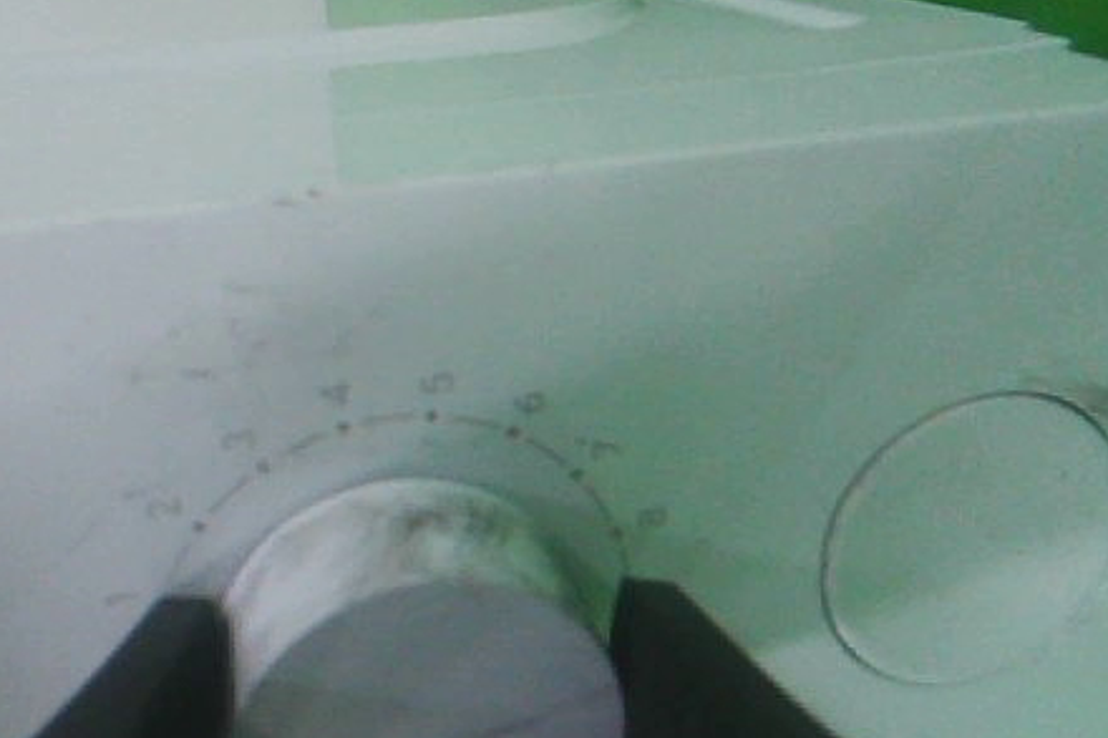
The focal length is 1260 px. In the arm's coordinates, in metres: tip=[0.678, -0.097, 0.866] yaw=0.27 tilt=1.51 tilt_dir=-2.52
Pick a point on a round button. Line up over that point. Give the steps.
Round button: pixel (973, 532)
Where the gripper would land: (395, 686)
Error right in the image: about -0.015 m, after correcting for the viewing angle (in raw pixels, the point is right of the landing spot)
Error up in the image: about 0.002 m
Image right, in the arm's axes = (cos(yaw), sin(yaw)) = (cos(0.27), sin(0.27)) = (0.964, 0.267)
Image up, in the arm's axes = (-sin(yaw), cos(yaw)) = (-0.267, 0.964)
Move = error right * image right + error up * image up = -0.015 * (0.964, 0.267) + 0.002 * (-0.267, 0.964) = (-0.015, -0.002) m
Goal = tip + move = (0.678, -0.097) + (-0.015, -0.002) = (0.663, -0.099) m
Length of the move = sqrt((-0.015)^2 + (-0.002)^2) = 0.015 m
Already lined up (within 0.02 m)? 0.015 < 0.02, so yes
